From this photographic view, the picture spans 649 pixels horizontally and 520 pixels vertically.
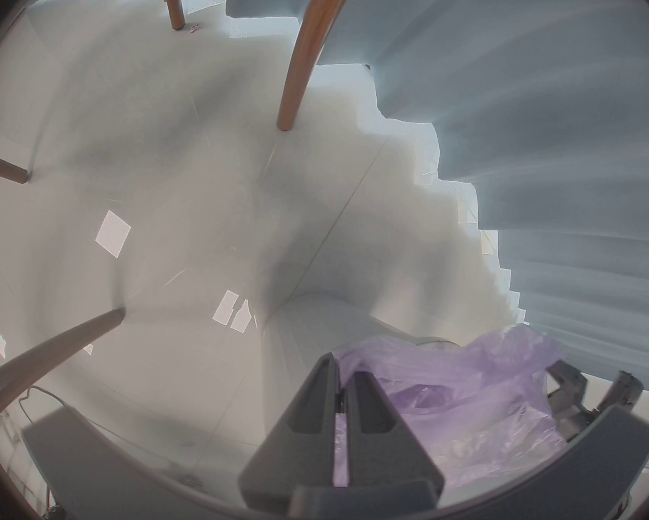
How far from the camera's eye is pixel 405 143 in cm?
37.8

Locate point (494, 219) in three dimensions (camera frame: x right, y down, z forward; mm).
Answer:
(436, -101, 400)

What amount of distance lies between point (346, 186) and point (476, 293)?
21.31 inches

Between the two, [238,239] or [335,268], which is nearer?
[238,239]

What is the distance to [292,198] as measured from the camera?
316 mm

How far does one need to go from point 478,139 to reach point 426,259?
27.8cm

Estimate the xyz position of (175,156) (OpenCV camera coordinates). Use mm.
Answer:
(-233, -157, 243)

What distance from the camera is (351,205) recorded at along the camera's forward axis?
35.2 cm

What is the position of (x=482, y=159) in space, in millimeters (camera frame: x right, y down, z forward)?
(290, -184, 276)

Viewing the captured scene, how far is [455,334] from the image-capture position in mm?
518

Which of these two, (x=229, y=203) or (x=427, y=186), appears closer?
(x=229, y=203)

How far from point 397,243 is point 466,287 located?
312 mm

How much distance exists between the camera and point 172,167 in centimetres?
24.4

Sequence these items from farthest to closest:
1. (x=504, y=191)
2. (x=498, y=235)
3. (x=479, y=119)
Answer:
(x=498, y=235) > (x=504, y=191) > (x=479, y=119)

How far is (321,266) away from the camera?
1.137 ft

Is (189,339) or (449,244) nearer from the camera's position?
(189,339)

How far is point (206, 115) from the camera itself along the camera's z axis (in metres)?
0.25

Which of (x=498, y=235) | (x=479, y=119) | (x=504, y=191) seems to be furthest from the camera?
(x=498, y=235)

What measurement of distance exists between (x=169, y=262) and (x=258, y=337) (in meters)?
0.19

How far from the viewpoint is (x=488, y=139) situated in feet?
0.81

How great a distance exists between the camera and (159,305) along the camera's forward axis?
10.14 inches

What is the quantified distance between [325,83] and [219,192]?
28.9 cm

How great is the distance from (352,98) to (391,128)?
0.343ft
